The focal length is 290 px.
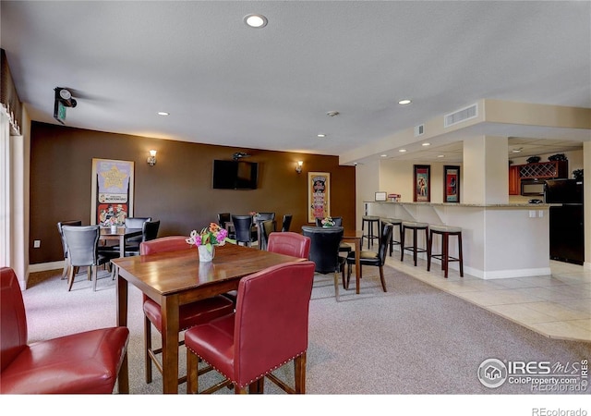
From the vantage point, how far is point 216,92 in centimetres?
344

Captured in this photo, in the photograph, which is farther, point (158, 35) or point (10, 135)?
point (10, 135)

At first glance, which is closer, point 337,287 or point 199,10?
point 199,10

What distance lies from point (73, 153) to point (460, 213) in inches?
269

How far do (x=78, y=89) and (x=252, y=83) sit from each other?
80.6 inches

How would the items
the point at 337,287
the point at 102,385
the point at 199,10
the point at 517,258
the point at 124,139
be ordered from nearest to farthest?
the point at 102,385 → the point at 199,10 → the point at 337,287 → the point at 517,258 → the point at 124,139

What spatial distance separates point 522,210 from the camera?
447cm

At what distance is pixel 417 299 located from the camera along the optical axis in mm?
3490

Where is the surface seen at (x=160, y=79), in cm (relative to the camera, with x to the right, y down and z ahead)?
(-142, -136, 304)

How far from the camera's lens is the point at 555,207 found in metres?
5.45

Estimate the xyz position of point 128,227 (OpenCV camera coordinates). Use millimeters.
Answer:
(-2916, 347, 5055)

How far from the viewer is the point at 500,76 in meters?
2.96

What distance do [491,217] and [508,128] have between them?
129cm

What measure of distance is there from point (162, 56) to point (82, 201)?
401cm

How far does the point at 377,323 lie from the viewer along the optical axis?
2850mm

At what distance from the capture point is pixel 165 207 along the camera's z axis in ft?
20.0

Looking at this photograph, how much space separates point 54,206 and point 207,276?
5.09 meters

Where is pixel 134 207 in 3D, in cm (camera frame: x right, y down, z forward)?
(-323, -1, 579)

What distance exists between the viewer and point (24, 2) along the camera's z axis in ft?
6.19

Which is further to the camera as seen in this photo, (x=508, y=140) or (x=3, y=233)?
(x=508, y=140)

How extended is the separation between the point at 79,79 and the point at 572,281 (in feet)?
22.4

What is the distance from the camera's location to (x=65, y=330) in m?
2.65

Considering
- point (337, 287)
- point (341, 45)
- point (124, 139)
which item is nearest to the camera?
point (341, 45)
